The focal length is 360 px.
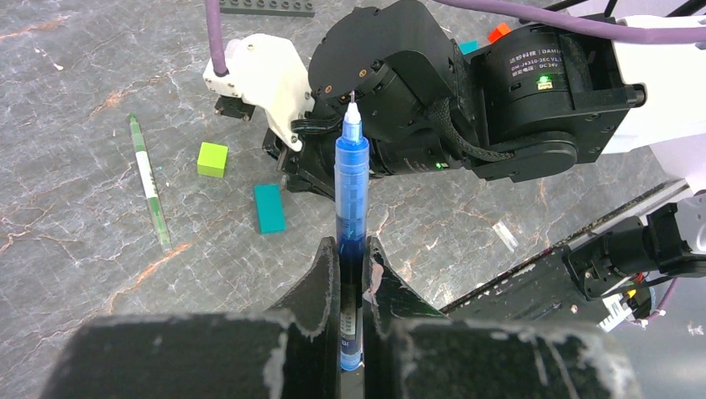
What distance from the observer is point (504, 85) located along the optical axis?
20.4 centimetres

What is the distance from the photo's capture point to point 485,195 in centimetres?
49.5

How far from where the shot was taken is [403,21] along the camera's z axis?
6.81 inches

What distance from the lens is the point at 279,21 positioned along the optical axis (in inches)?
18.45

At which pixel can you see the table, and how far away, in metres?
[73, 250], 0.314 metres

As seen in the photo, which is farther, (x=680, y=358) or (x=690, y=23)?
(x=680, y=358)

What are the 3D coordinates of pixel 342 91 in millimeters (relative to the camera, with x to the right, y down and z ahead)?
(-5, -54, 183)

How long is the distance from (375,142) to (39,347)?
1.009 feet

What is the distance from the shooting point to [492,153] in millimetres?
204

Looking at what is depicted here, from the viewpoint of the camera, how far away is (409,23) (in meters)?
0.172

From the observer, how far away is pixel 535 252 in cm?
49.3

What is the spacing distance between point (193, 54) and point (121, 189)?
173 millimetres

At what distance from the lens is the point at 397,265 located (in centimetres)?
41.6

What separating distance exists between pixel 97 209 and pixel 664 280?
0.712 m

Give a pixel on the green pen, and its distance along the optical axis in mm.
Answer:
[151, 183], 348 mm

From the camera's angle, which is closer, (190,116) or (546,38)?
(546,38)

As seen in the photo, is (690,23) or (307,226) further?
(307,226)

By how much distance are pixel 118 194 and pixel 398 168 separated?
26.5 cm

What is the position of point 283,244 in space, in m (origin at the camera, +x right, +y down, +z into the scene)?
(-0.072, 0.047, 0.379)
